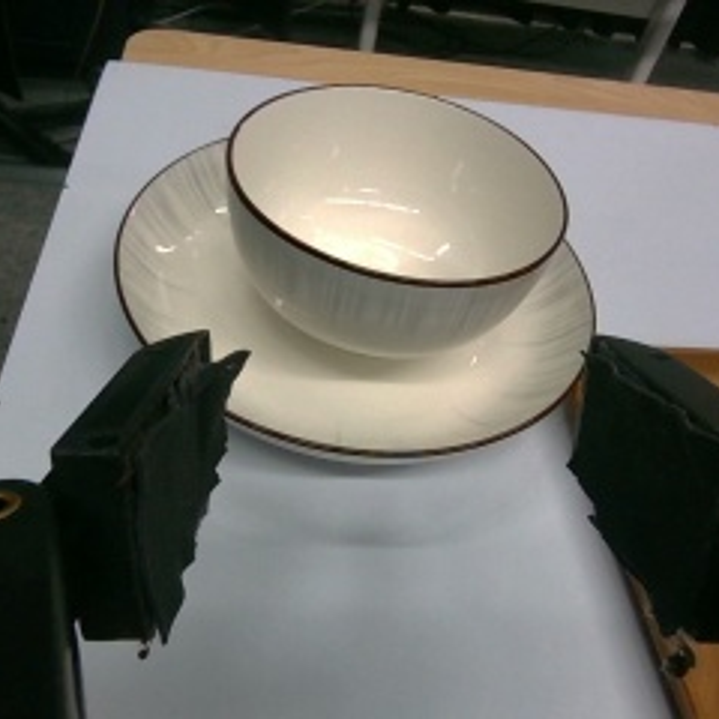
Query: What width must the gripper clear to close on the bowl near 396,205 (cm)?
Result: 11.1
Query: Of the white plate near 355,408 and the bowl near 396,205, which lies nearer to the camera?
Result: white plate
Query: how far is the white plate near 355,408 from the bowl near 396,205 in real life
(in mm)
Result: 98
